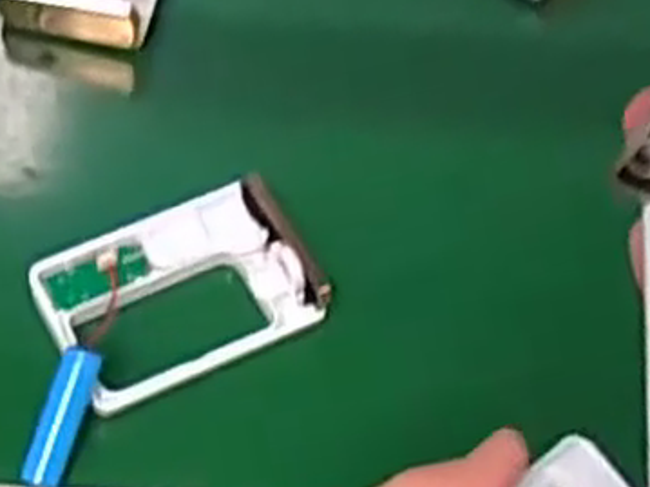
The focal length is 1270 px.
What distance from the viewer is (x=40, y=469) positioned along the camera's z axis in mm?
436

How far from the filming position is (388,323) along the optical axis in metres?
0.54

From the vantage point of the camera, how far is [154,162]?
54.7 centimetres

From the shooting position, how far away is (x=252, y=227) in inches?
19.77

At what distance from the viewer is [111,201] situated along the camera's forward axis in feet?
1.76

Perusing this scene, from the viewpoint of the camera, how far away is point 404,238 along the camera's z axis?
552mm

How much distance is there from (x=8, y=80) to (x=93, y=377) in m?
0.16

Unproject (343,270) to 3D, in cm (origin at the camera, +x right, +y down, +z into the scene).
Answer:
(0.7, 1.2, 54.2)

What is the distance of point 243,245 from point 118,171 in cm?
7.7

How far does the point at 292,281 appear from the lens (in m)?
0.49

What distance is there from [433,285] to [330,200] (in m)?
0.06

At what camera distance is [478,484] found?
0.28 metres

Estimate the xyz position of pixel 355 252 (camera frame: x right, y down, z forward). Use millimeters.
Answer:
(13, 4, 546)

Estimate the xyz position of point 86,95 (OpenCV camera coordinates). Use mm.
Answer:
(-104, -65, 548)

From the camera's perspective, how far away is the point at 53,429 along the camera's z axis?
0.44 meters
